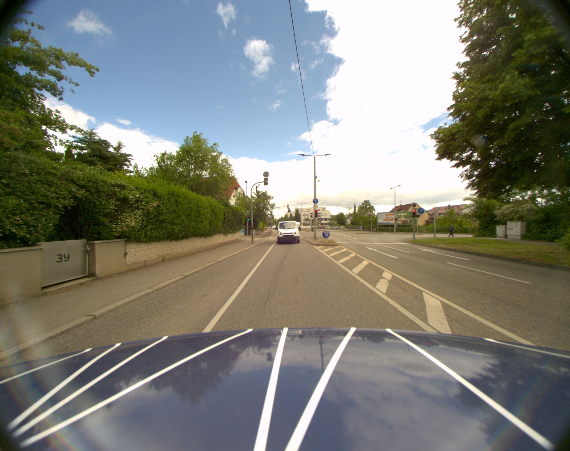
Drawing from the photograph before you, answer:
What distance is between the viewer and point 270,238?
2630cm

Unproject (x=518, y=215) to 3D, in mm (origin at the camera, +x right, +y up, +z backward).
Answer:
(18714, 1029, -16145)

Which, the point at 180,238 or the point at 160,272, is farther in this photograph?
the point at 180,238

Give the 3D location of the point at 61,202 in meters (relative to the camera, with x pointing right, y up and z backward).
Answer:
(-5.02, 0.57, -4.48)

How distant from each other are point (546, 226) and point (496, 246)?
24.9 ft

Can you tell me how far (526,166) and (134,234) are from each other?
16.0m

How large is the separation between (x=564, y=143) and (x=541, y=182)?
2.28m

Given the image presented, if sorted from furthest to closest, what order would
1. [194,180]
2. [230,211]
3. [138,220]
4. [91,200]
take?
[230,211]
[194,180]
[138,220]
[91,200]

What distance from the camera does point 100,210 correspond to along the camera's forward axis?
5.44 meters

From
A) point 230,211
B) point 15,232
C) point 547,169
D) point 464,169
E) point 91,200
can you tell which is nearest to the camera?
point 15,232

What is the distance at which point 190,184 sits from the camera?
13677 mm

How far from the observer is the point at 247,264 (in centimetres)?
898

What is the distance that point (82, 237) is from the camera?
18.4 ft

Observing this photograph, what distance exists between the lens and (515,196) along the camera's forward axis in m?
16.7

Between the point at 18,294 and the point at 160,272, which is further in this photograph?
the point at 160,272

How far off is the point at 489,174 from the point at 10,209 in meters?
17.3

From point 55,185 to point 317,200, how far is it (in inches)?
729

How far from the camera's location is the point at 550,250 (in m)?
8.80

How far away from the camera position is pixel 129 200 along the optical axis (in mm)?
6263

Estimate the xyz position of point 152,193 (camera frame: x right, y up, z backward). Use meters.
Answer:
(-5.02, 1.27, -7.52)

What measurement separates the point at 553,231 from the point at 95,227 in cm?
2483

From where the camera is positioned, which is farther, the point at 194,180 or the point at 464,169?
the point at 194,180

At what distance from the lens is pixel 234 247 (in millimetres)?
15171
